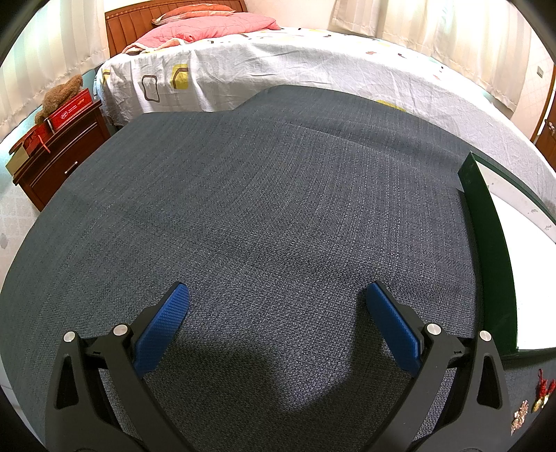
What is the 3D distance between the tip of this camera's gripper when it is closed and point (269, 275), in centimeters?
1.5

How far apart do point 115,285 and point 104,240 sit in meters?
0.045

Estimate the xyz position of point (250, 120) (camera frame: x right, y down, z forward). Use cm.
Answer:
(-3.2, -11.8, 22.3)

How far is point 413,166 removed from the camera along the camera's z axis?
190 millimetres

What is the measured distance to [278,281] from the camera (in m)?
0.115

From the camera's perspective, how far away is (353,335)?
0.317 ft

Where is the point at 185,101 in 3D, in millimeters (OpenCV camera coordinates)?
(-273, -362, 510)

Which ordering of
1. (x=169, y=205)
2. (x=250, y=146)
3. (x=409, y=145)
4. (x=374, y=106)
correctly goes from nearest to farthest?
(x=169, y=205), (x=250, y=146), (x=409, y=145), (x=374, y=106)

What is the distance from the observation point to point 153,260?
12.1 centimetres

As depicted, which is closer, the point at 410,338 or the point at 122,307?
the point at 410,338

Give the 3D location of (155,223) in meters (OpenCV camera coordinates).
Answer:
(-0.089, -0.001, 0.138)

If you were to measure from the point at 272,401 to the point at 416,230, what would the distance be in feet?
0.479

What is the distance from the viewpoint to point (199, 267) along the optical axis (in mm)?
119

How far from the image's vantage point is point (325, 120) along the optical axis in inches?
9.62

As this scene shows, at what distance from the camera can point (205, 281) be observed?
0.114 m

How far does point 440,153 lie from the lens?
21.6 centimetres

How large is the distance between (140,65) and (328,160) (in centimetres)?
78.8

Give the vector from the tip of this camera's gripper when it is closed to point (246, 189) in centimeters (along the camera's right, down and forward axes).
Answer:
(-2.3, -6.1, 2.5)

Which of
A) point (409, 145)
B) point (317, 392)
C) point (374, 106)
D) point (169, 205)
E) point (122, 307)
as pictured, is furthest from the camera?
point (374, 106)

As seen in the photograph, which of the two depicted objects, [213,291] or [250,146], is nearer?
[213,291]

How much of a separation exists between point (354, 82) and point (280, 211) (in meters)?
0.363

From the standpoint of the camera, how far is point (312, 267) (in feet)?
0.394

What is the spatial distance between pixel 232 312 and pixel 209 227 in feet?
0.192

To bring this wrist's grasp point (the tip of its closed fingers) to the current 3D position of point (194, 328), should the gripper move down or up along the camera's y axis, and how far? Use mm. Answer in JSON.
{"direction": "down", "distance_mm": 20}

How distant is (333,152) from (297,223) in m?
0.091

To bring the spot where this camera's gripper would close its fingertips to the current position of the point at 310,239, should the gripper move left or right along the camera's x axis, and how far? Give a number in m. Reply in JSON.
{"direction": "right", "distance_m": 0.020}

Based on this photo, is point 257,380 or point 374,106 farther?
point 374,106
